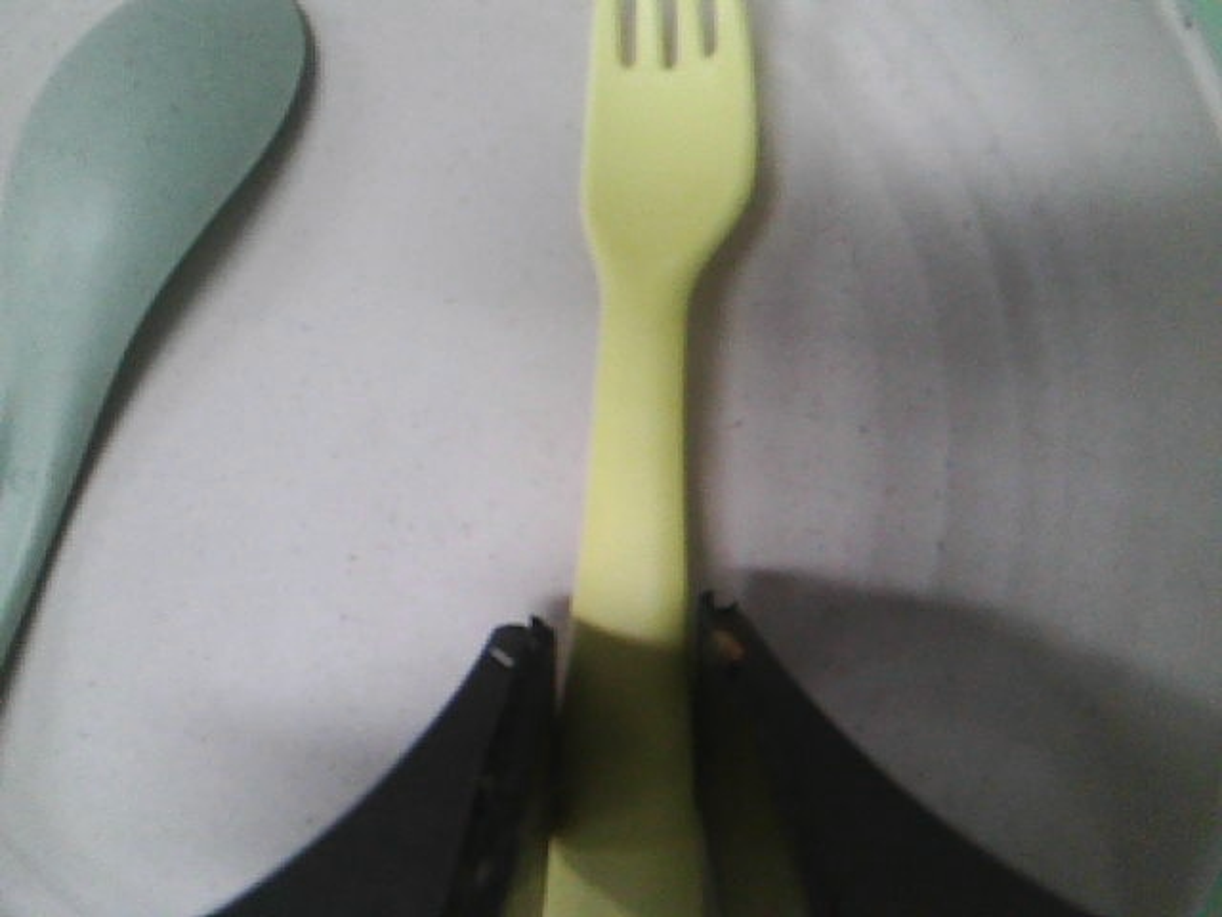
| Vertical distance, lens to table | 13.5 cm |
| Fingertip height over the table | 1.6 cm |
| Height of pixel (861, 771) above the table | 5.4 cm |
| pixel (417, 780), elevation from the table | 5.5 cm |
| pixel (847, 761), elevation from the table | 5.2 cm |
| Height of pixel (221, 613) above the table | 0.0 cm |
